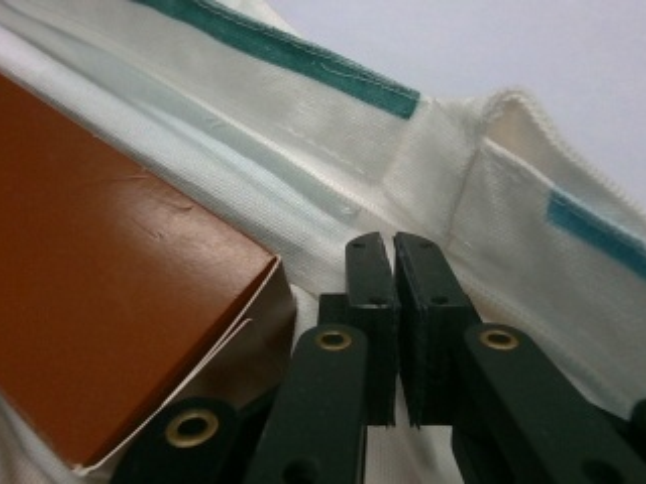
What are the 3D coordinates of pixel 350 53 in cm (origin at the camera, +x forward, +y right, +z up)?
(21.6, 1.4, 9.3)

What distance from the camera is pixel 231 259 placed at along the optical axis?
0.088 meters

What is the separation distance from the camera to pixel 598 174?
0.539 ft

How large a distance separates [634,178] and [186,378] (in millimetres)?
175

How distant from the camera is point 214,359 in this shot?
8.1 centimetres

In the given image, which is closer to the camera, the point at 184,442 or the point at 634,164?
the point at 184,442

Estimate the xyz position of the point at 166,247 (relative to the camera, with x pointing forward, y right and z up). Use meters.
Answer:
(0.090, -0.031, -0.001)

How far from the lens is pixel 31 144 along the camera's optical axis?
10.8 cm

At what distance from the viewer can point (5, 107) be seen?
4.53 inches

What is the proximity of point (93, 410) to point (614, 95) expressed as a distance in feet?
0.746

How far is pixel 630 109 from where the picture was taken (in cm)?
18.5

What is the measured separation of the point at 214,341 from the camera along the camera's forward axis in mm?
82

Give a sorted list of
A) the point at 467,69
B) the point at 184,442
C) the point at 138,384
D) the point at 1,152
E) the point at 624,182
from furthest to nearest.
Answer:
the point at 467,69 → the point at 624,182 → the point at 1,152 → the point at 138,384 → the point at 184,442

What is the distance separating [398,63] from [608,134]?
0.099 metres

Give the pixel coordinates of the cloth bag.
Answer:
[568,251]

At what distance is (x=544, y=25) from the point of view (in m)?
0.226

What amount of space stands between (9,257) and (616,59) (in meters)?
0.255

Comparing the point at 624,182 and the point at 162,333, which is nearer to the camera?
the point at 162,333
